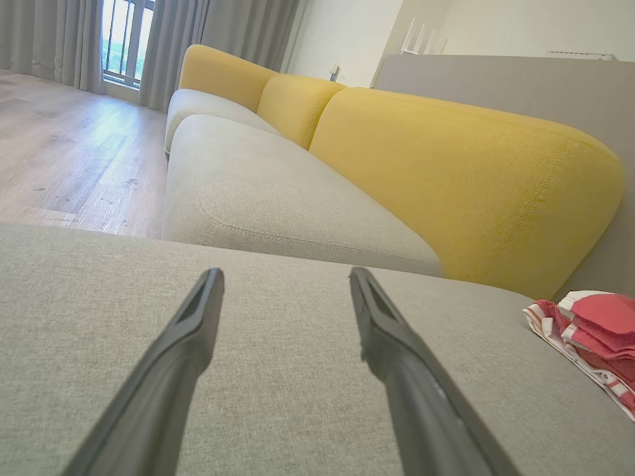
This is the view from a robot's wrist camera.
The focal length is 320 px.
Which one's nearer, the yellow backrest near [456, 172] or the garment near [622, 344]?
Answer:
The garment
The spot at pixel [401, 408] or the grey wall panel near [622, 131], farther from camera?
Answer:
The grey wall panel near [622, 131]
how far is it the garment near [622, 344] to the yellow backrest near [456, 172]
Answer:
Approx. 0.542 metres
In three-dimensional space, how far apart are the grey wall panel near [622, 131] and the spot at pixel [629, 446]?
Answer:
Approx. 0.834 metres
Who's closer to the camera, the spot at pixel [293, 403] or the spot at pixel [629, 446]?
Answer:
The spot at pixel [293, 403]
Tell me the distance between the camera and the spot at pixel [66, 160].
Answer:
Approx. 1.278 metres
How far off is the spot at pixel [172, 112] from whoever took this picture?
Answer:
Approx. 1.673 metres
